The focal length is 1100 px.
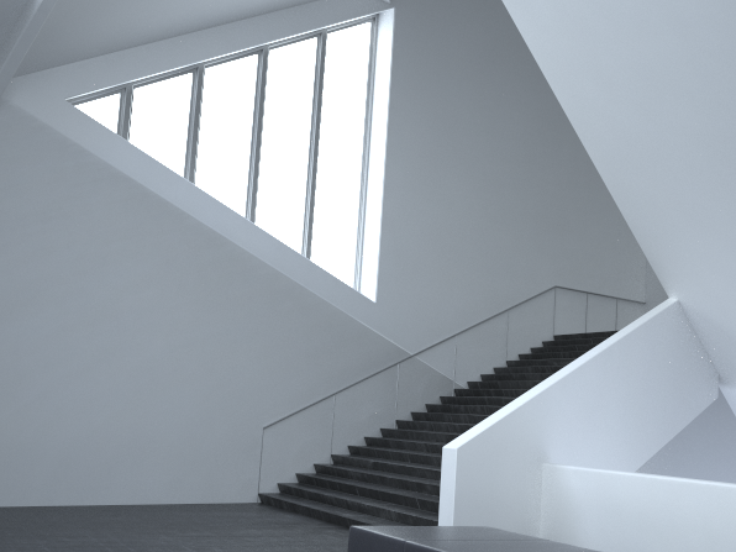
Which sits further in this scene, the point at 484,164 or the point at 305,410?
the point at 484,164

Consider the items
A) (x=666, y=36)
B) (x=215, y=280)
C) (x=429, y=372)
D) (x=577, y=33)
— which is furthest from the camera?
(x=429, y=372)

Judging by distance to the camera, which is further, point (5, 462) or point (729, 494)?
point (5, 462)

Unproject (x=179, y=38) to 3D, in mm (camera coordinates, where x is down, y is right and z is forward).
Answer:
(-3937, -3107, 18488)

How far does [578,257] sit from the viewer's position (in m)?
24.8

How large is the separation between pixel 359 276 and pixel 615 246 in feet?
24.7

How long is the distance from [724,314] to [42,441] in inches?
409

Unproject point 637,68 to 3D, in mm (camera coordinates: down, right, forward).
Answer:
(-2486, 3227, 12879)

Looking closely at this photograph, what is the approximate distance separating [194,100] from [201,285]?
3.28 metres

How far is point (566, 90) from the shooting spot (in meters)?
14.8

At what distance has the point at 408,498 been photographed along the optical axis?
1533cm

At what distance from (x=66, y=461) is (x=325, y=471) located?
4527 millimetres

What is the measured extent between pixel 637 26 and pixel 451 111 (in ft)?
34.1

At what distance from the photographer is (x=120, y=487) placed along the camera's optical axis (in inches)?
684

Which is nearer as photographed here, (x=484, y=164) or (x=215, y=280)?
(x=215, y=280)

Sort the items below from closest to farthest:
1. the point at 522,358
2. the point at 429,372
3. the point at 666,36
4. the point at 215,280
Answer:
the point at 666,36 → the point at 215,280 → the point at 429,372 → the point at 522,358

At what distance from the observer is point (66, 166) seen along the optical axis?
17118 mm

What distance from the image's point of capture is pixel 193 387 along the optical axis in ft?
60.0

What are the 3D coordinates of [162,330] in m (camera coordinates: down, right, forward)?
(0.87, -3.29, 17.99)

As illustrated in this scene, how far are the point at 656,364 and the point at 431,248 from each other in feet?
21.0

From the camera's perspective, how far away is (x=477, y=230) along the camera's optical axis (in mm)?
22757

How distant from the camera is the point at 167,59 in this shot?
18311 millimetres

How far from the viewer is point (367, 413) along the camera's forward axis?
2061cm
